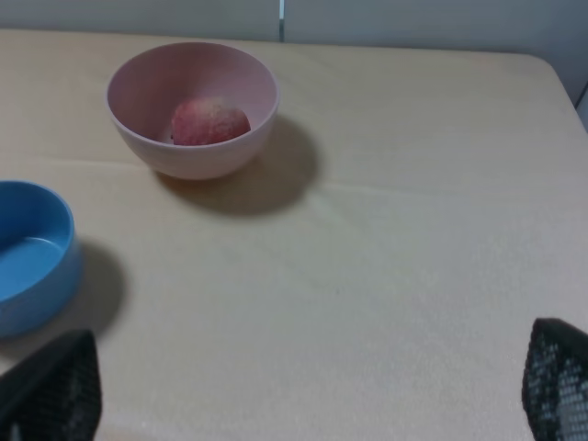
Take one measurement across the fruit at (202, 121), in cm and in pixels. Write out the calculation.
True size ≈ 6.7 cm
Edges: (171, 124), (247, 117)
Size in pixels = √((247 − 171)² + (124 − 117)²) = 76 px
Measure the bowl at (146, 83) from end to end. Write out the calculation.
True size ≈ 14.8 cm
Edges: (109, 85), (270, 131)
Size in pixels = √((270 − 109)² + (131 − 85)²) = 167 px
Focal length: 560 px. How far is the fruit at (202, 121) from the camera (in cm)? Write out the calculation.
Depth = focal length × true size ÷ size in pixels = 560 × 6.7 ÷ 76 = 49.4 cm
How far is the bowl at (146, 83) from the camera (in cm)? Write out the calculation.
Depth = focal length × true size ÷ size in pixels = 560 × 14.8 ÷ 167 = 49.6 cm
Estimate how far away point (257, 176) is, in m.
0.525
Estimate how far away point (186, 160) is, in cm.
45.2
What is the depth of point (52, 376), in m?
0.089
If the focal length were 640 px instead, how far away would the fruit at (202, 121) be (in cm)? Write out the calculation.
Depth = focal length × true size ÷ size in pixels = 640 × 6.7 ÷ 76 = 56.4 cm
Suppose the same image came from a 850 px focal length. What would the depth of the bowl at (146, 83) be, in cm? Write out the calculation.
Depth = focal length × true size ÷ size in pixels = 850 × 14.8 ÷ 167 = 75.3 cm
